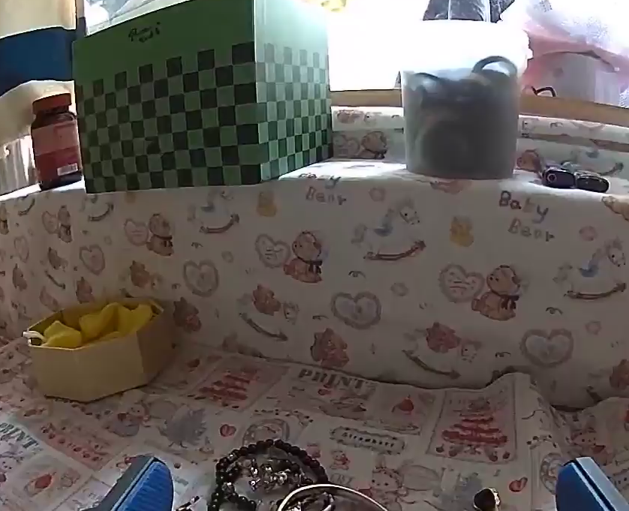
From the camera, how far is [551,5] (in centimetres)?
37.9

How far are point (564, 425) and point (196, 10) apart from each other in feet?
1.198

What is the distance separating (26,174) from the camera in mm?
541

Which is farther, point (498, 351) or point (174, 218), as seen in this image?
point (174, 218)

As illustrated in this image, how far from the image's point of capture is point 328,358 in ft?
1.125

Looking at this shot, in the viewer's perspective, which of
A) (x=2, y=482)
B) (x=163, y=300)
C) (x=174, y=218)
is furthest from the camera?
(x=163, y=300)

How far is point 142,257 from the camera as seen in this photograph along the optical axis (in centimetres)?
38.8

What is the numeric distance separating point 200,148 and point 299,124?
7.8 cm

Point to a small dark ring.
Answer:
(488,500)

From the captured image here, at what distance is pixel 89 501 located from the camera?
20.6cm

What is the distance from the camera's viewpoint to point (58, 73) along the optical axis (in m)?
0.426

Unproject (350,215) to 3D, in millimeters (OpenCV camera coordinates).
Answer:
(24, -26, 302)

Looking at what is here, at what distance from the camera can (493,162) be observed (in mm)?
286

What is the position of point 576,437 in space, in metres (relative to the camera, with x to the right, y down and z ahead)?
(0.167, 0.112, 0.242)

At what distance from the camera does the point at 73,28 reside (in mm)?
428

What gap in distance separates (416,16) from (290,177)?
23.69 inches

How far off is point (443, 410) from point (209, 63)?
275 millimetres
